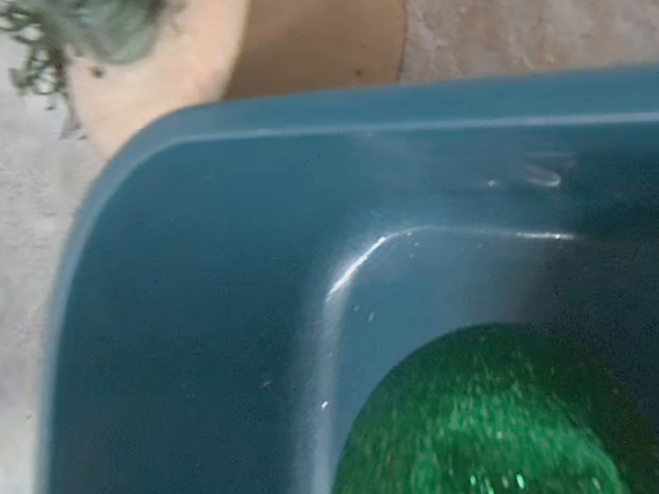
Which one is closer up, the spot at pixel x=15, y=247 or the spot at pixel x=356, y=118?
the spot at pixel x=356, y=118
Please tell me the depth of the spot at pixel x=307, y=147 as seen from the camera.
107 mm
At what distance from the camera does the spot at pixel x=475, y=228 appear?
146 mm
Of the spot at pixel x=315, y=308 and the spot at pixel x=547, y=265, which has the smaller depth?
the spot at pixel x=547, y=265
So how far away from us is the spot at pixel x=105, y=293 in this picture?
140 mm
